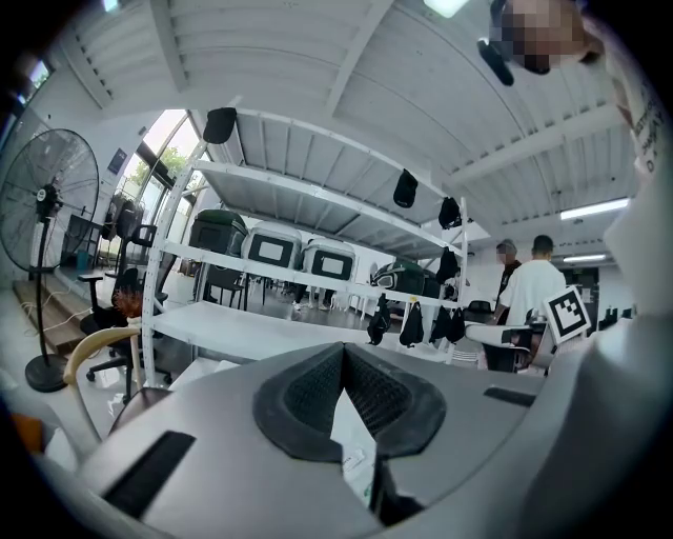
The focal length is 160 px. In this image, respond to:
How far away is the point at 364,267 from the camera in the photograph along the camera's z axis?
463.7 cm

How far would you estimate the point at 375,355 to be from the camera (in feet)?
0.299

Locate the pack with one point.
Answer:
(357, 463)

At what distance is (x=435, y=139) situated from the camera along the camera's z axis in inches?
57.41

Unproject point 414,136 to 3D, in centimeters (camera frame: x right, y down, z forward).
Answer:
(91.6, -161.9, 151.7)

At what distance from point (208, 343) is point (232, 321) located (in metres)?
0.307

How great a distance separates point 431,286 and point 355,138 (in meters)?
1.732

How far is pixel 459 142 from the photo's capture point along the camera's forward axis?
137.1cm

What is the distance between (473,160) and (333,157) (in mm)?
2032

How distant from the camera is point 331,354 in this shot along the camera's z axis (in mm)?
95

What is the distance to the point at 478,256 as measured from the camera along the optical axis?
350.2cm

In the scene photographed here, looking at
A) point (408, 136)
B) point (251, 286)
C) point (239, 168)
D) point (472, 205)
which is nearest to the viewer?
point (239, 168)

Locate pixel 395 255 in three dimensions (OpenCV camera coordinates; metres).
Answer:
(0.578, -0.128, 1.599)

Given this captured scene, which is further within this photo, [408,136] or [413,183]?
[408,136]

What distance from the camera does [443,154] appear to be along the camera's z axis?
64.19 inches

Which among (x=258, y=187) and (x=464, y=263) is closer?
(x=258, y=187)

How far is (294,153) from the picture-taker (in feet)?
3.251

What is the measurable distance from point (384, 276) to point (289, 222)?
0.874m
